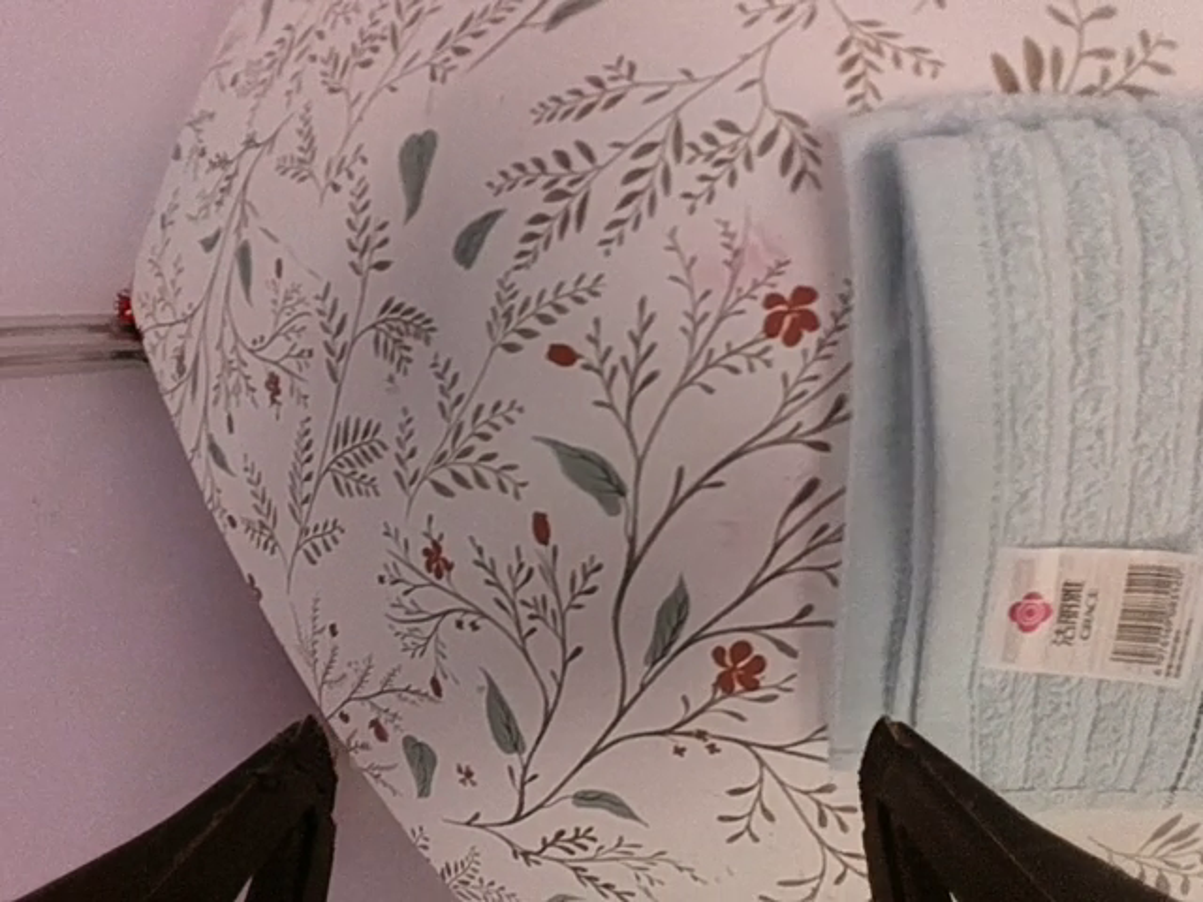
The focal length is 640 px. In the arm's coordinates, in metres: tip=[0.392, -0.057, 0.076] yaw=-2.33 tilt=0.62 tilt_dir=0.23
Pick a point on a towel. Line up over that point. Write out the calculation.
Towel: pixel (1029, 226)
Going straight down, the gripper lands at: (746, 614)
Error right in the image: about 0.062 m
Error up in the image: about 0.089 m
Image right, in the arm's axes = (cos(yaw), sin(yaw)) = (cos(-2.33), sin(-2.33)) = (-0.688, -0.725)
Image up, in the arm's axes = (-sin(yaw), cos(yaw)) = (0.725, -0.688)
Move = error right * image right + error up * image up = 0.062 * (-0.688, -0.725) + 0.089 * (0.725, -0.688) = (0.022, -0.106) m
New position = tip + move = (0.392, -0.057) + (0.022, -0.106) = (0.414, -0.163) m
Length of the move = sqrt(0.022^2 + (-0.106)^2) = 0.108 m
Lined up to begin with (within 0.02 m)? 0.108 >= 0.02, so no
